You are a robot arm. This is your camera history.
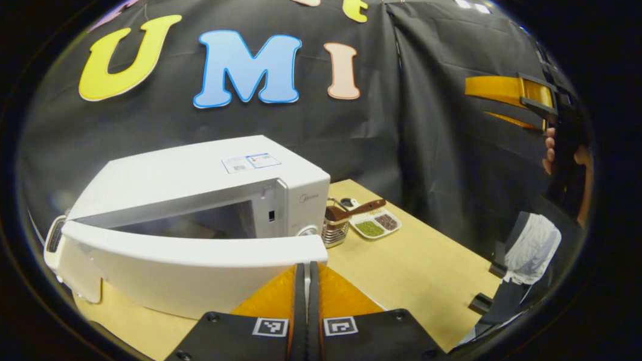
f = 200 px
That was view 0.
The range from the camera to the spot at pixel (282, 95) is 60.8 centimetres.
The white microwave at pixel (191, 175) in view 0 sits 24.6 centimetres from the camera.
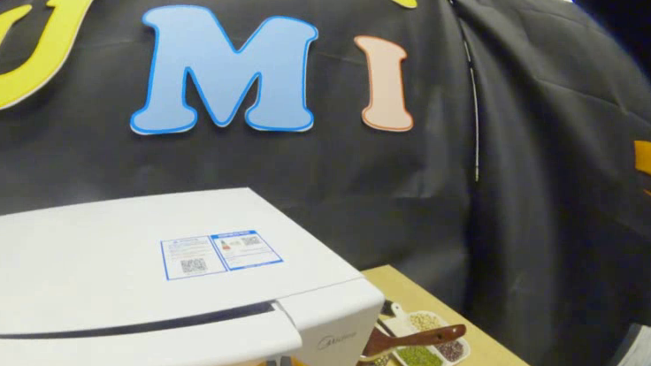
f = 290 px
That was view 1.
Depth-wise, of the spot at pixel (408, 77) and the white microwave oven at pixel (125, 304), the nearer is the white microwave oven at pixel (125, 304).
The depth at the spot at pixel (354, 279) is 19.9 centimetres.
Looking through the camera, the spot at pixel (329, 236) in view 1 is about 66.8 centimetres away.
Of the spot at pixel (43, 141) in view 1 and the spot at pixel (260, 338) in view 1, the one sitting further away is the spot at pixel (43, 141) in view 1.
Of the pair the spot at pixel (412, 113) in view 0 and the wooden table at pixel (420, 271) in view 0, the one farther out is the spot at pixel (412, 113) in view 0.
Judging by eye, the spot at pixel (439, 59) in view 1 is 80.7 centimetres from the camera.
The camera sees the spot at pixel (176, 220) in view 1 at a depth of 26.1 centimetres.
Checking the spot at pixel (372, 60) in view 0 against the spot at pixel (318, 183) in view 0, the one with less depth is the spot at pixel (318, 183) in view 0.
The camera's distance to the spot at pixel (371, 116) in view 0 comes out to 87.0 centimetres.
